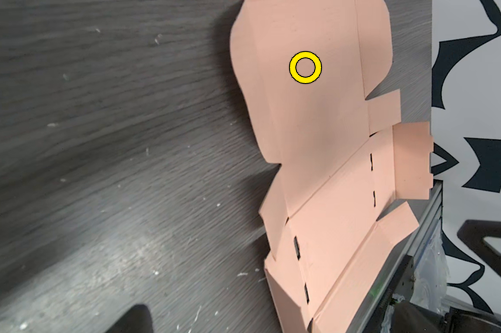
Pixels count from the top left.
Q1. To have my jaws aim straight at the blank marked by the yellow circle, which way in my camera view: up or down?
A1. up

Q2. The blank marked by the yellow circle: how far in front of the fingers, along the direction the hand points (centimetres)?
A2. roughly 15.6 centimetres

